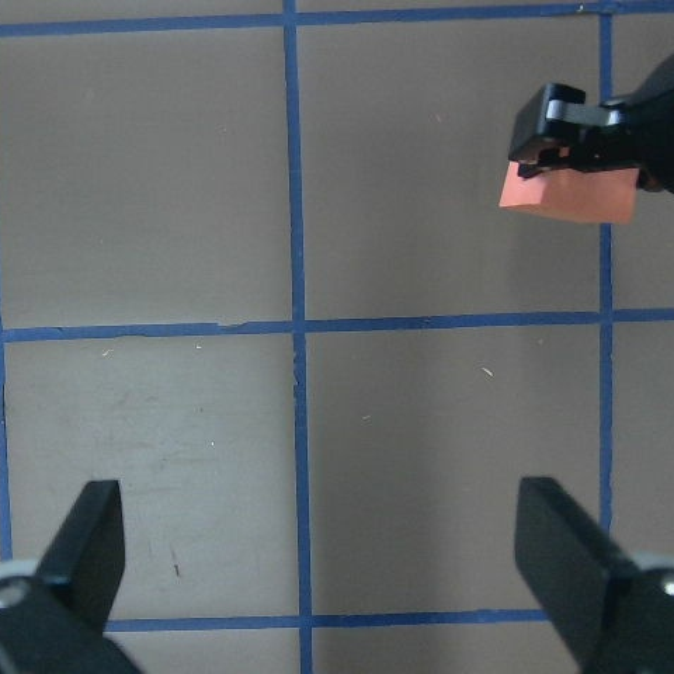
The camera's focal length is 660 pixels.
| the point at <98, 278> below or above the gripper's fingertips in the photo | above |
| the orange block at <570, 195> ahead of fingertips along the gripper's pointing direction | 253 mm |
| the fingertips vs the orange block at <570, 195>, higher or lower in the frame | lower |
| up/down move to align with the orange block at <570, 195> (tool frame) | 72 mm up |
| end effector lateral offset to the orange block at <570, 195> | 160 mm to the right |
